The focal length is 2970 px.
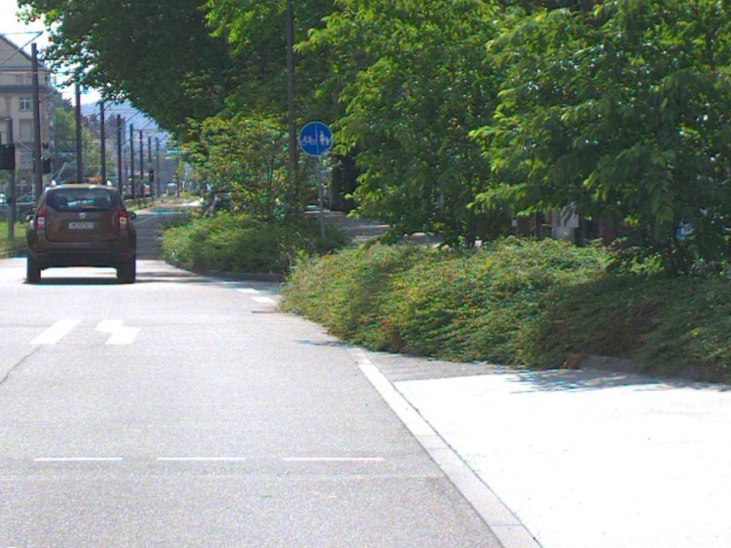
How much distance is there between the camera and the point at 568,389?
823 inches

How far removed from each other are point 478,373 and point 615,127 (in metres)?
2.23

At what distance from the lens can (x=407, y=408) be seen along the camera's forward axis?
19912mm

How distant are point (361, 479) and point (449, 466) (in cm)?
96

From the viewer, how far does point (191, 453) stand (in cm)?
1650

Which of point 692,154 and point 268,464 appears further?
point 692,154

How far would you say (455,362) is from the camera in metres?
24.7

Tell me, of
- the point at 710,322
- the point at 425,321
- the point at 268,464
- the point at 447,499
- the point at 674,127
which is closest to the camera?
the point at 447,499

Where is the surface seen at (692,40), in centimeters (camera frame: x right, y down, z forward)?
(274, -194, 2496)

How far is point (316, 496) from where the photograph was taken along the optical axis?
14.2 meters

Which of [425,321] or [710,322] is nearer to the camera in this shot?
[710,322]

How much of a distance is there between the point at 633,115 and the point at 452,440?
602cm

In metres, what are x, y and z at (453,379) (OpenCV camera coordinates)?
(0.68, 0.81, 23.06)

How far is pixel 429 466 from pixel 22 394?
21.8 feet

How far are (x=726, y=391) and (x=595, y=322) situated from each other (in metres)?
3.72

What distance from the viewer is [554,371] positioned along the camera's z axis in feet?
75.6

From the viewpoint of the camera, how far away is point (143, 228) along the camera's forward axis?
4799 centimetres

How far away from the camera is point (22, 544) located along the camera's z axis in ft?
39.8

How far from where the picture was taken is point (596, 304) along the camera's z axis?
23.8 metres

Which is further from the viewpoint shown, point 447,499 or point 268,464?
point 268,464

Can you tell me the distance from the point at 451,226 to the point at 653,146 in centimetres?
944

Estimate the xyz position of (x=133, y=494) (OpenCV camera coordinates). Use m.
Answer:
(-1.11, 1.05, 14.23)

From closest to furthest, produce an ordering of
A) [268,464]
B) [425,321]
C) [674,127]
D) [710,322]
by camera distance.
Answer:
1. [268,464]
2. [710,322]
3. [674,127]
4. [425,321]
